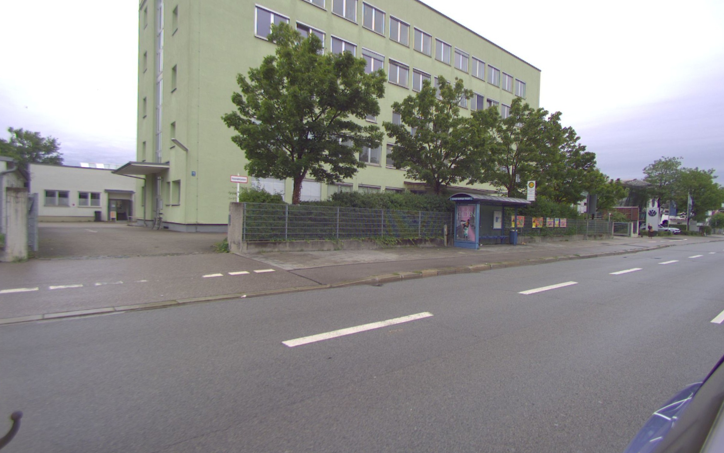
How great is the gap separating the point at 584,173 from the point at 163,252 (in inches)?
1211

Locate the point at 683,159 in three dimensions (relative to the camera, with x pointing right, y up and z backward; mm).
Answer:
(44650, 8933, -53747)

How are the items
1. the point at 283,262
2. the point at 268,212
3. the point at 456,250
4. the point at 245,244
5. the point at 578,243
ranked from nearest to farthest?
1. the point at 283,262
2. the point at 245,244
3. the point at 268,212
4. the point at 456,250
5. the point at 578,243

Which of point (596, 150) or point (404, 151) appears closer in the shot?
point (404, 151)

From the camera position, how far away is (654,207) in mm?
52625

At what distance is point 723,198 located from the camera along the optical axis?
63.6 m

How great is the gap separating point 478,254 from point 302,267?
871cm

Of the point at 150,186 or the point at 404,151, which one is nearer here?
the point at 404,151

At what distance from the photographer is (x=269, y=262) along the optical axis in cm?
1122

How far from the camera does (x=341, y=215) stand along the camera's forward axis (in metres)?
15.8

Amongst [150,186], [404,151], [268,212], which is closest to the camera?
[268,212]

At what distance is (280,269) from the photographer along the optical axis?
10.4 meters

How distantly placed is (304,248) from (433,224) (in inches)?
300

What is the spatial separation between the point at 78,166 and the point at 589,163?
46.8m

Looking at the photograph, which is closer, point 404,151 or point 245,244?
point 245,244

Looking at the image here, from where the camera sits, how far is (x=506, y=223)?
23.8 m

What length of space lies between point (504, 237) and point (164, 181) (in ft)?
69.9

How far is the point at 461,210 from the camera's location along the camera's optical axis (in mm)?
19550

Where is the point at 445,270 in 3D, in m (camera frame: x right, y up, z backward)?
(2.57, -1.29, -11.91)

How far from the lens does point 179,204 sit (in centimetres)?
2179

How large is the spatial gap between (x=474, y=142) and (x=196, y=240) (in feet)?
48.1

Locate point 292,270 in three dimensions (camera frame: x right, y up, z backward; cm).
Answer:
(-187, -114, -1030)

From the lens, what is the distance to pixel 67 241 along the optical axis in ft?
43.7
